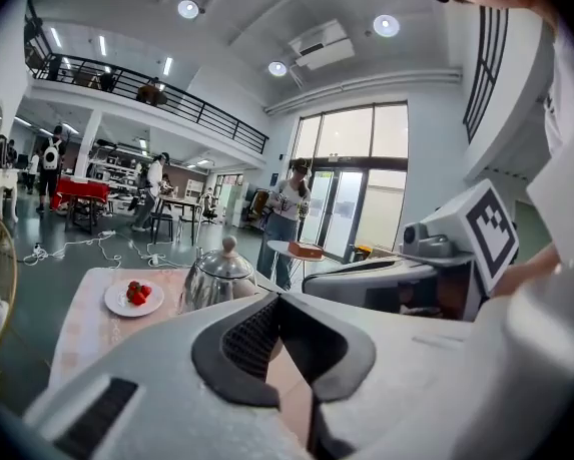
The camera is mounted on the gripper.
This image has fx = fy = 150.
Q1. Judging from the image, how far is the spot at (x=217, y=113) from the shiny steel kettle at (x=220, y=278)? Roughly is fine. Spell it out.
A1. five hundred fifty-four centimetres

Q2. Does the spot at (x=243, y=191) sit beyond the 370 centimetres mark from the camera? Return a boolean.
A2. true

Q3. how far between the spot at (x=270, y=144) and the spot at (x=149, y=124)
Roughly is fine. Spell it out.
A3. four hundred one centimetres

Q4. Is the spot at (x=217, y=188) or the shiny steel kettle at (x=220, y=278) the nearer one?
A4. the shiny steel kettle at (x=220, y=278)

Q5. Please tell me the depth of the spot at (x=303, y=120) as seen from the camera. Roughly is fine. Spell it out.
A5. four hundred seventy centimetres

